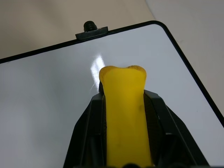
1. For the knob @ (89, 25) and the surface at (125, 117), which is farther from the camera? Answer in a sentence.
In this photo, of the knob @ (89, 25) and the surface at (125, 117), the more distant one is the knob @ (89, 25).
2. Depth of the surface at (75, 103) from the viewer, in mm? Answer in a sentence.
In camera coordinates, the surface at (75, 103) has a depth of 112mm.
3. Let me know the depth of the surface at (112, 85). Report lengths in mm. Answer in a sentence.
In camera coordinates, the surface at (112, 85) has a depth of 92mm.
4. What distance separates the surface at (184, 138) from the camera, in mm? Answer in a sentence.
The surface at (184, 138) is at a depth of 62mm.
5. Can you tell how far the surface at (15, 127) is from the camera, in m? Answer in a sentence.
The camera is separated from the surface at (15, 127) by 0.103m.
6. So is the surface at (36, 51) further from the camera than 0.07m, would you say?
yes
